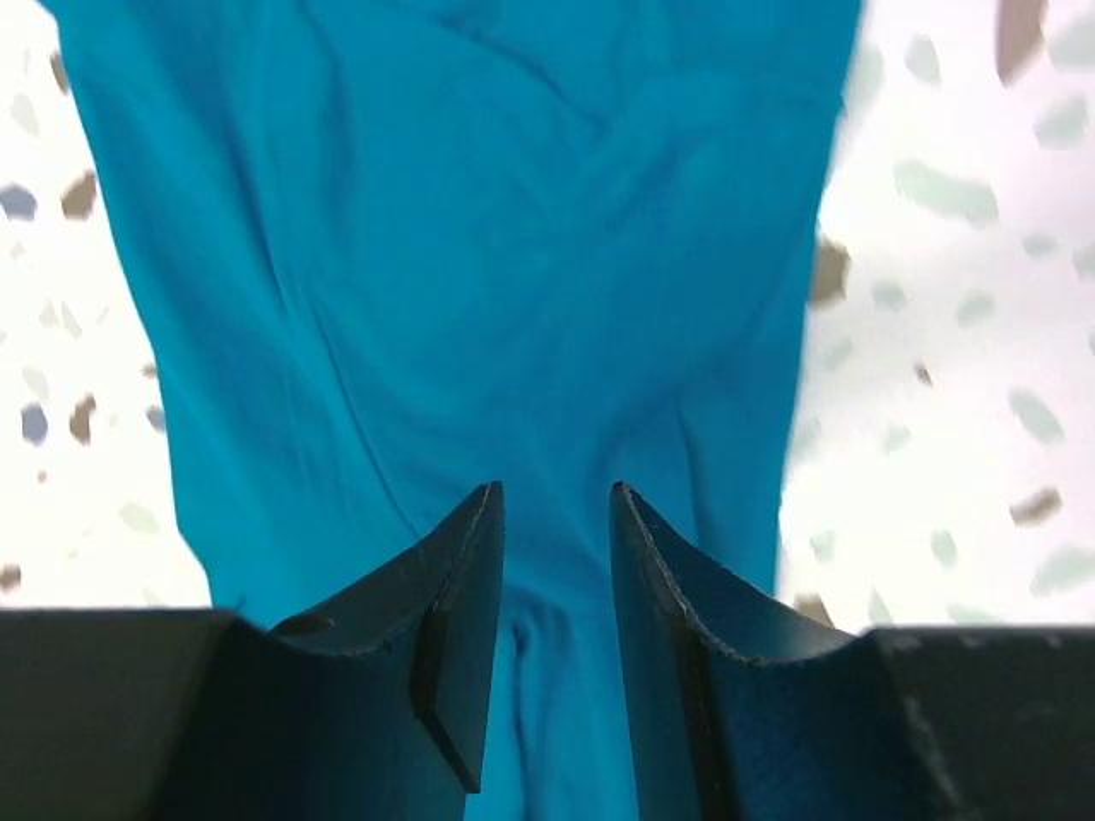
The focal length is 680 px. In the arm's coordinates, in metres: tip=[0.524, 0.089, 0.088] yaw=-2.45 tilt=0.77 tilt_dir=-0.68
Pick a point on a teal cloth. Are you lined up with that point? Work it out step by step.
Teal cloth: pixel (447, 247)
Spot straight below the gripper: (596, 449)
Gap right in the picture ≈ -0.047 m
Gap up in the picture ≈ 0.064 m
Picture right, in the arm's axes = (cos(yaw), sin(yaw)) = (cos(-2.45), sin(-2.45)) = (-0.770, -0.638)
Picture up, in the arm's axes = (-sin(yaw), cos(yaw)) = (0.638, -0.770)
Move = gap right × picture right + gap up × picture up = -0.047 × (-0.770, -0.638) + 0.064 × (0.638, -0.770) = (0.077, -0.019) m
New position = tip + move = (0.524, 0.089) + (0.077, -0.019) = (0.601, 0.070) m
Distance to move = √(0.077² + (-0.019)²) = 0.079 m
Lined up (within 0.02 m)? 0.079 ≥ 0.02, so no
